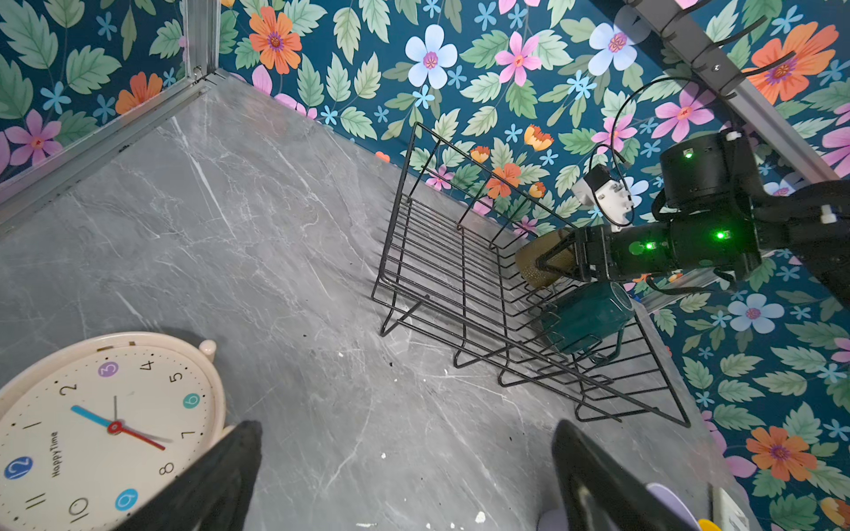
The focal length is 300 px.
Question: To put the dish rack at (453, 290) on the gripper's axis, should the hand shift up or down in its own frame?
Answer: down

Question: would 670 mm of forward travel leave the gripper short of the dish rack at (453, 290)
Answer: no

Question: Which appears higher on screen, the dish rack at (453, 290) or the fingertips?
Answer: the dish rack at (453, 290)

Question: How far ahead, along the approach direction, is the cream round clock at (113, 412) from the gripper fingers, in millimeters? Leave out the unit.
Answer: 80

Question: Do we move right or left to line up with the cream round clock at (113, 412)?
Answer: left

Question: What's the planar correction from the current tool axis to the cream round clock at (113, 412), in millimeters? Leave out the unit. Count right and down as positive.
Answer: (-199, +84)

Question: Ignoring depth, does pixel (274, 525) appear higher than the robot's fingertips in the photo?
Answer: no

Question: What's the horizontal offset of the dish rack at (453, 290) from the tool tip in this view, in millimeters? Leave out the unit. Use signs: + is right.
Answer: +77

